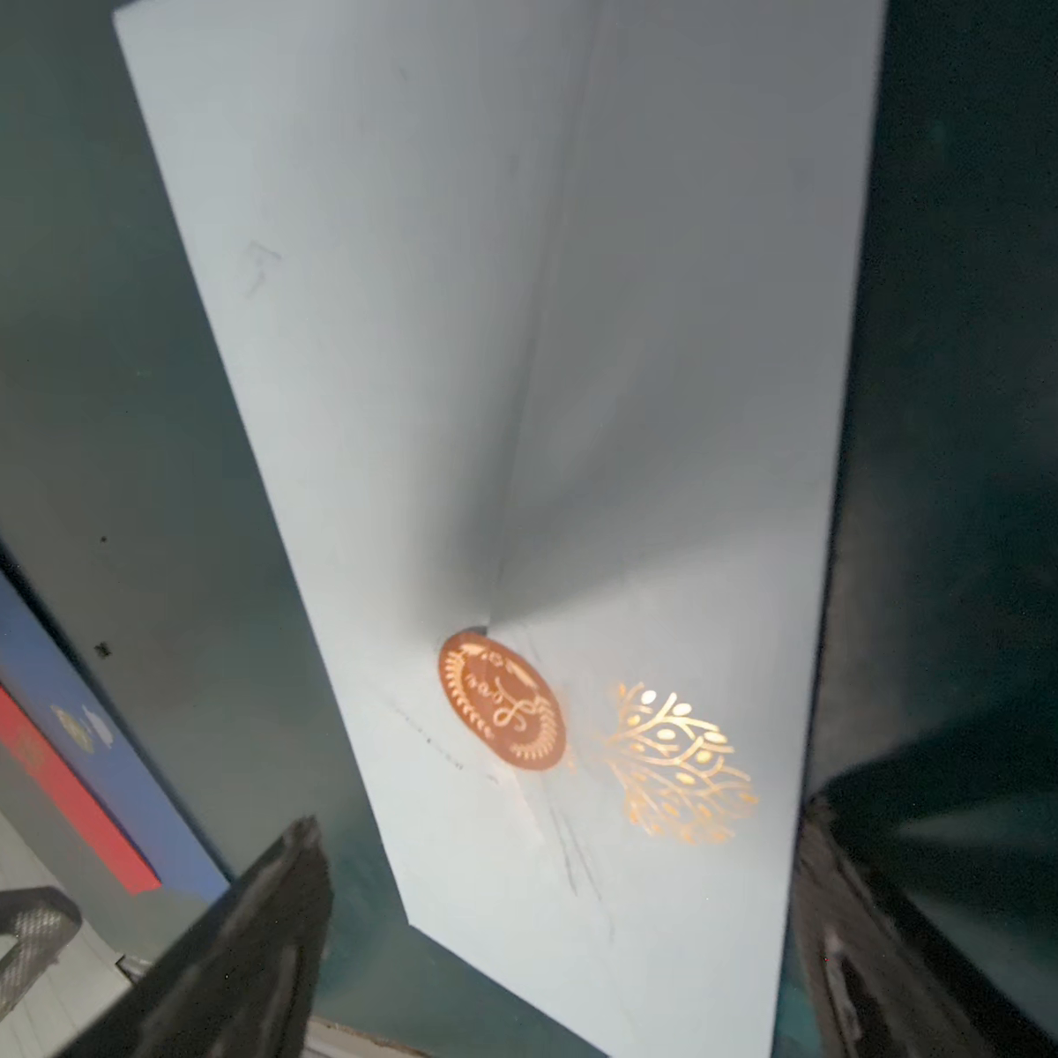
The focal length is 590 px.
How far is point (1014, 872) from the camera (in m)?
0.080
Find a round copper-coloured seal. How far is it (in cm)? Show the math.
Pixel: (500, 696)
Edge pixels: (446, 642), (560, 756)
Size in pixels = √((560 − 446)² + (756 − 642)²) = 161 px
Real size ≈ 3.1 cm
Distance = focal length × real size / size in pixels = 590 × 3.1 / 161 = 11.4 cm
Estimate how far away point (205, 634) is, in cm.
17.8
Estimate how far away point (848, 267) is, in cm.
6.1
